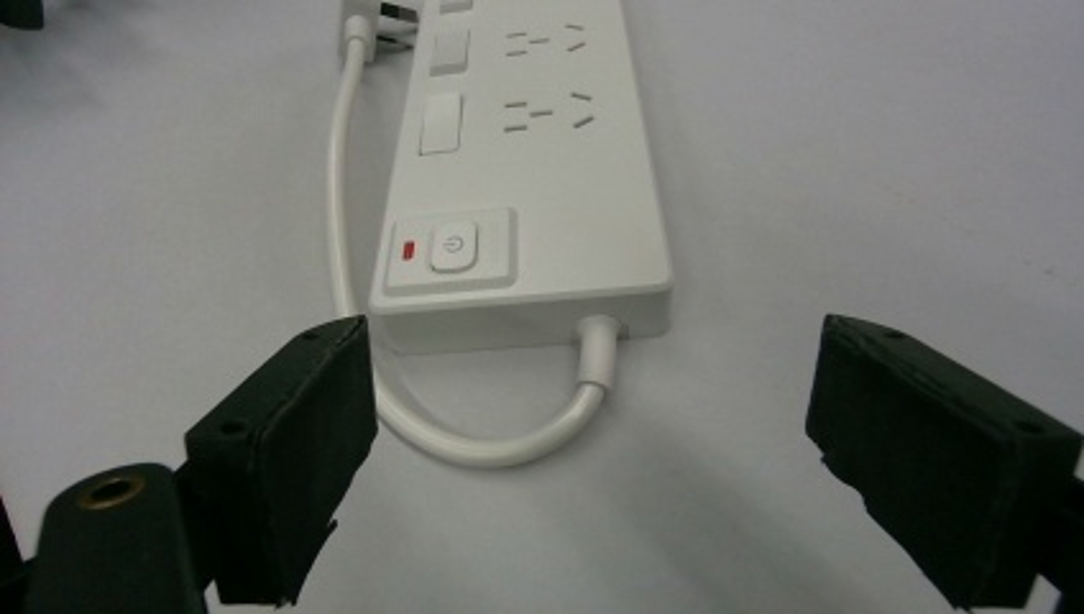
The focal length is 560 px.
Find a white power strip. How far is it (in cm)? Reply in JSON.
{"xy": [525, 239], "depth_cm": 16.3}
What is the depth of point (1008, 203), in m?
0.18
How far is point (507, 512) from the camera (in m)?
0.14
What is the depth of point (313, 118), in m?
0.25
